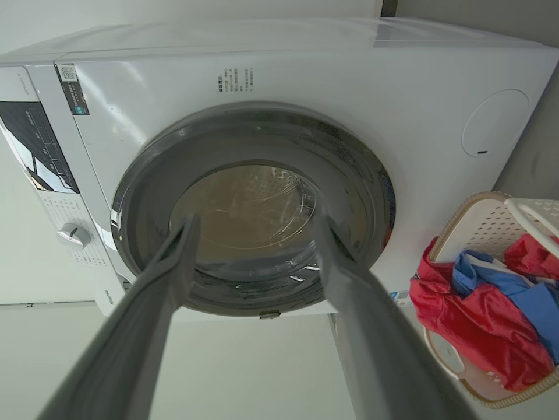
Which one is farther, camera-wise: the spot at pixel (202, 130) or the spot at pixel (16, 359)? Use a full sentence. In terms of distance to the camera, between the spot at pixel (202, 130) and the spot at pixel (16, 359) the larger belongs to the spot at pixel (16, 359).
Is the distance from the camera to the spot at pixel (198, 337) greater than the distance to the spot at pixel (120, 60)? Yes
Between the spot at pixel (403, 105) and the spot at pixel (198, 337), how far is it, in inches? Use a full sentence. The Euclidean distance from the spot at pixel (198, 337) to the spot at pixel (403, 105) measures 54.6 inches.
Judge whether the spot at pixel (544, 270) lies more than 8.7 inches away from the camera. Yes
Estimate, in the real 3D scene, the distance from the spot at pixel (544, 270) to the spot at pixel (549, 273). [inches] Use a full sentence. The Euclidean distance from the spot at pixel (544, 270) to the spot at pixel (549, 273) measures 0.3 inches.
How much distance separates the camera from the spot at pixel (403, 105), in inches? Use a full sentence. In camera coordinates, the spot at pixel (403, 105) has a depth of 17.1 inches.
